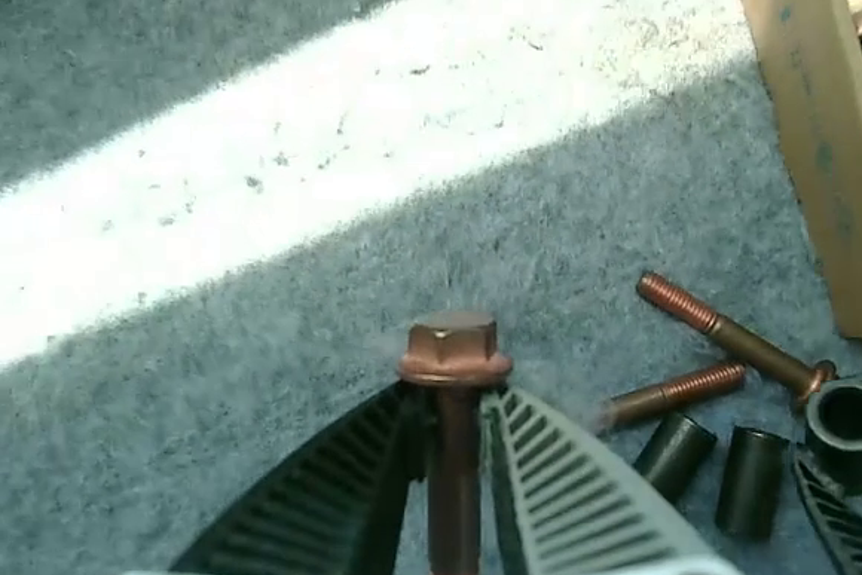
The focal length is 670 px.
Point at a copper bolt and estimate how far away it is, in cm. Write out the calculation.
Pixel: (702, 385)
Opposite edges: (602, 417), (745, 371)
Size in the image = sqrt((745 - 602)^2 + (417 - 371)^2) = 150 px
True size: about 5.1 cm
Distance from the camera = focal length * true size / size in the image = 670 * 5.1 / 150 = 22.8 cm
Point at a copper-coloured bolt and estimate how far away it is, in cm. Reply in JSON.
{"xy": [454, 358], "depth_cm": 11.8}
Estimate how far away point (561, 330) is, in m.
0.236
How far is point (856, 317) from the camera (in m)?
0.217
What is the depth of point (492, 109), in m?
0.241
